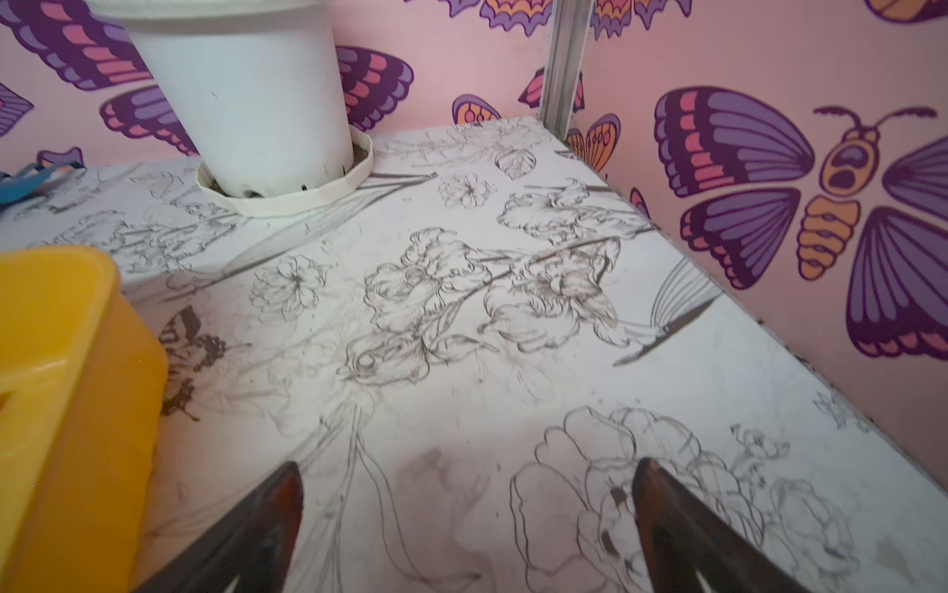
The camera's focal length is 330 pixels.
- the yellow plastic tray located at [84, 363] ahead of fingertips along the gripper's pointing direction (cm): 3
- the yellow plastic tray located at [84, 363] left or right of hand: left
